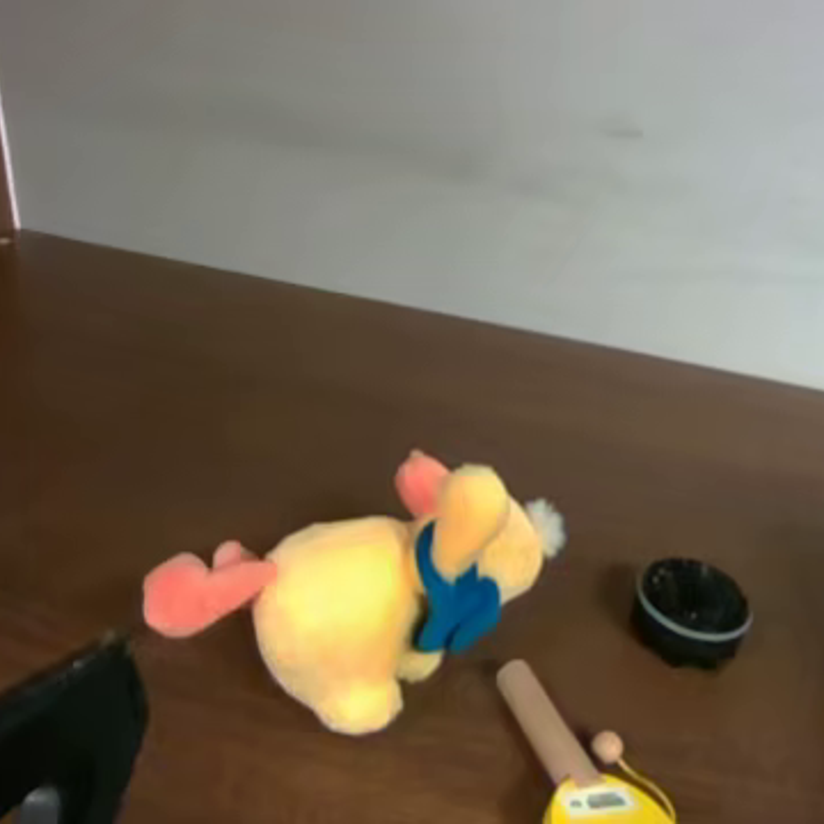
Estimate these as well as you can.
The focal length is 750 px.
In the direction the gripper is pointing, how far off is the wooden handle, in millimetres? No need to be exact. Number only. 124
Tell me whether the wooden handle is above or below the gripper axis in the wrist view, and how far. In millimetres, please. No need to be exact. Number only. Use signs: + is up. -157
Along the tool's pointing axis, how far past the tip is the yellow plush duck, in millimetres? No need to be exact. Number only. 139
Which way is the yellow plush duck from the fingertips, left or right, and how far, in millimetres? No need to be exact. Number only. Positive means right. -44
The wooden handle on the left side of the tool? Write 1 for yes and 0 for no. 0
